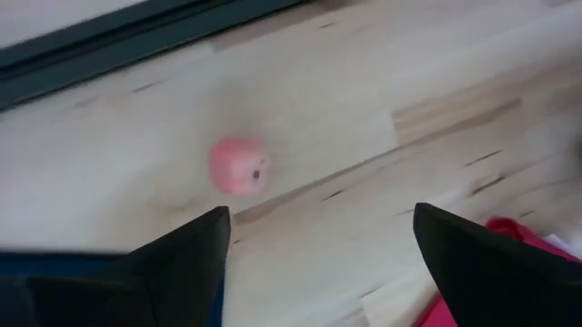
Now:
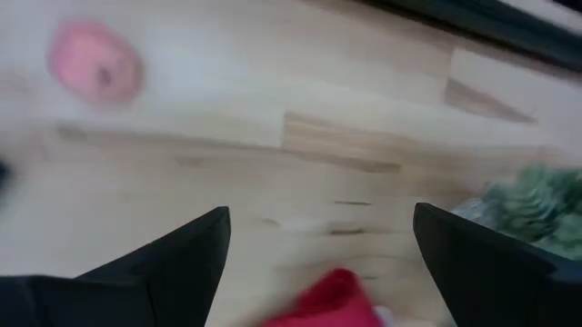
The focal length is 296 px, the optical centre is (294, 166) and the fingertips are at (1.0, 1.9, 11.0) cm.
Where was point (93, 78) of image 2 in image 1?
[250, 180]
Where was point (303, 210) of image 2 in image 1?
[441, 185]
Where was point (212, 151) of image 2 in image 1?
[344, 177]
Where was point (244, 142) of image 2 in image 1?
[366, 156]
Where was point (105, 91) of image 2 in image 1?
[259, 183]
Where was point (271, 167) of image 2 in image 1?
[398, 165]
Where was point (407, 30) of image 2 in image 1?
out of view
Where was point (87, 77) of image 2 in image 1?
[247, 182]
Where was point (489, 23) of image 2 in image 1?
out of view
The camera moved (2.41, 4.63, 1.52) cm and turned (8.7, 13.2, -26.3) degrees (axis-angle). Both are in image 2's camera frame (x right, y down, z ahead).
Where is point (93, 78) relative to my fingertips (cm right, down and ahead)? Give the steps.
In image 1: (250, 180)
Lens distortion: small
Without the rotation = (250, 180) rotated by (-8.7, -13.2, 26.3) degrees = (165, 188)
Disparity in y = 188 − 78 = 110 px
Pixels from centre = 188 − 166 = 22 px
Depth = (focal length × move down − pixels from centre × move ahead) / disparity = (296 × 4.63 − 22 × 1.52) / 110 = (1370.48 − 33.44) / 110 = 1337.04 / 110 = 12.2 cm
Right of the camera = (x − centre x) × depth / focal length = (93 − 294) × 12.2 / 296 = -8.3 cm
Down from the camera = (y − centre y) × depth / focal length = (78 − 166) × 12.2 / 296 = -3.6 cm
Offset = (right, down, depth) − fingertips = (-8.3, -3.6, 12.2) − (1.0, 1.9, 11.0) = (-9.3, -5.5, 1.2) cm
Between the fingers? no
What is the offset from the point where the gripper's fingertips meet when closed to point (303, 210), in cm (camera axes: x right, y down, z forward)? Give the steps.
In image 1: (441, 185)
Lens distortion: small
Without the rotation = (441, 185) rotated by (-8.7, -13.2, 26.3) degrees = (337, 273)
Disparity in y = 273 − 210 = 63 px
Pixels from centre = 273 − 166 = 107 px
Depth = (focal length × move down − pixels from centre × move ahead) / disparity = (296 × 4.63 − 107 × 1.52) / 63 = (1370.48 − 162.64) / 63 = 1207.84 / 63 = 19.2 cm
Right of the camera = (x − centre x) × depth / focal length = (303 − 294) × 19.2 / 296 = 0.6 cm
Down from the camera = (y − centre y) × depth / focal length = (210 − 166) × 19.2 / 296 = 2.9 cm
Offset = (right, down, depth) − fingertips = (0.6, 2.9, 19.2) − (1.0, 1.9, 11.0) = (-0.4, 1.0, 8.2) cm
Between the fingers? no
